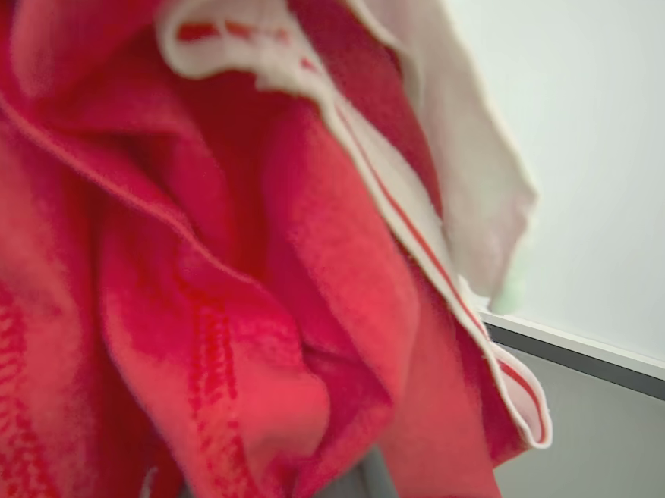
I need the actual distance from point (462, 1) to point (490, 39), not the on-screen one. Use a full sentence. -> The segment joining point (462, 1) and point (490, 39) has a length of 65 millimeters.
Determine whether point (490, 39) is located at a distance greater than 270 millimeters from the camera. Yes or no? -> Yes.
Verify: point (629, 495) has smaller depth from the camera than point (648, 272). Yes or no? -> Yes.
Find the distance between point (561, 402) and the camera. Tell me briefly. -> The camera is separated from point (561, 402) by 601 millimeters.
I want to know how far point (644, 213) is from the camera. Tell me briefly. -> The range from the camera to point (644, 213) is 529 millimeters.
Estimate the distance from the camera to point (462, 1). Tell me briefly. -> The depth of point (462, 1) is 541 millimeters.
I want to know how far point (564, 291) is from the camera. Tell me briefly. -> The image puts point (564, 291) at a depth of 642 millimeters.
